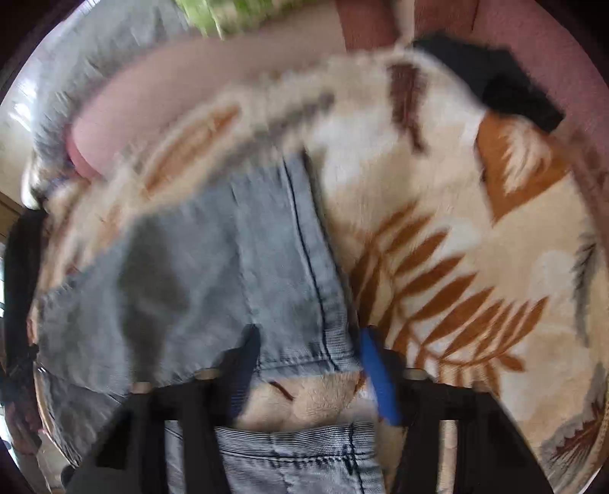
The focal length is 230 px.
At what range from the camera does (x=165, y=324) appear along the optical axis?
155mm

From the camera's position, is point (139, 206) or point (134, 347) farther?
point (139, 206)

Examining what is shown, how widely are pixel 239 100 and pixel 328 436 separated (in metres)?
0.383

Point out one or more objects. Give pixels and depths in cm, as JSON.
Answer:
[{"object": "pants", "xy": [228, 266], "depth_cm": 15.8}]

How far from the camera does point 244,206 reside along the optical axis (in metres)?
0.169

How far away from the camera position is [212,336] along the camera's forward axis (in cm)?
14.6

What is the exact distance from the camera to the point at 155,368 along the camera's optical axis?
0.144 metres

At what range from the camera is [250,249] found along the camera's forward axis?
0.154 meters

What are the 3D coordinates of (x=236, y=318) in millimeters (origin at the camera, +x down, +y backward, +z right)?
(33, -145, -47)

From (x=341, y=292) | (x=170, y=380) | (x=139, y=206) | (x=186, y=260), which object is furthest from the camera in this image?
(x=139, y=206)

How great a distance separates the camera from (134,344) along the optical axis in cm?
14.3

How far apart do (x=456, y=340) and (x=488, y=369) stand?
31 mm

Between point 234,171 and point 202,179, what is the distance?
4.1cm

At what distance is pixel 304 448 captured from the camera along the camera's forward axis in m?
0.107

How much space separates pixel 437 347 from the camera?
0.115m

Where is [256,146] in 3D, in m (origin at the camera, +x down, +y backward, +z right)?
(-0.119, -0.204, -0.051)

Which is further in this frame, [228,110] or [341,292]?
[228,110]

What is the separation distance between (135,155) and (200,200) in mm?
277
